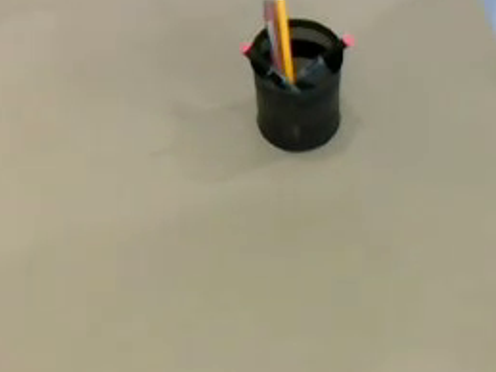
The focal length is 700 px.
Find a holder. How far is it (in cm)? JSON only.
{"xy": [299, 108], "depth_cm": 60.6}
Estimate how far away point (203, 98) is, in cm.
69.5
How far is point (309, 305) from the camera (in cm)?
59.5
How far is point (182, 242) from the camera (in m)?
0.624
